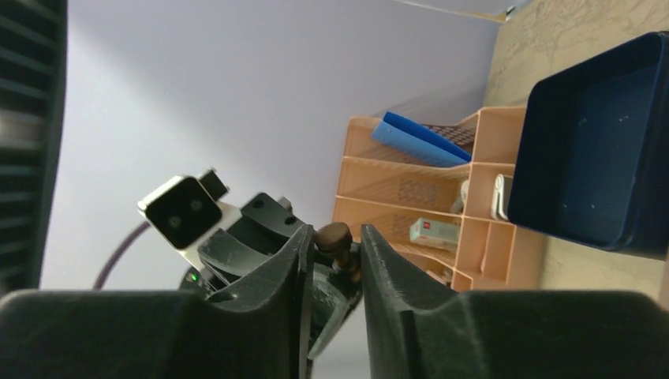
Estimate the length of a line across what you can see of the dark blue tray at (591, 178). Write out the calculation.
Physical span ≈ 19.4 cm
Edge pixels: (588, 60), (588, 245)
Span in the image = 245 − 60 = 185 px
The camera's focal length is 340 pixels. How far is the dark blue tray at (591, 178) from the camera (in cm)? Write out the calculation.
Depth = focal length × physical span / span in the image = 340 × 19.4 / 185 = 35.7 cm
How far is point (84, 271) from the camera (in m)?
0.772
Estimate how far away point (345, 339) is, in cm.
81.1
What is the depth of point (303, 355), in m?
0.106
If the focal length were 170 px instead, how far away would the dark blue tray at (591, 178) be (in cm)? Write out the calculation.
Depth = focal length × physical span / span in the image = 170 × 19.4 / 185 = 17.8 cm
